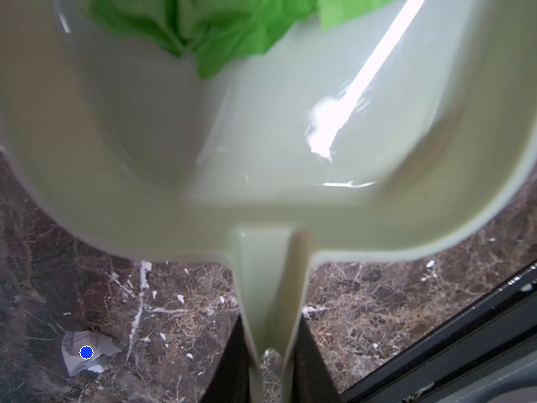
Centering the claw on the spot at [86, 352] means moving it 16.1 cm left and 11.7 cm down.
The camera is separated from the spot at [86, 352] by 19.8 cm.
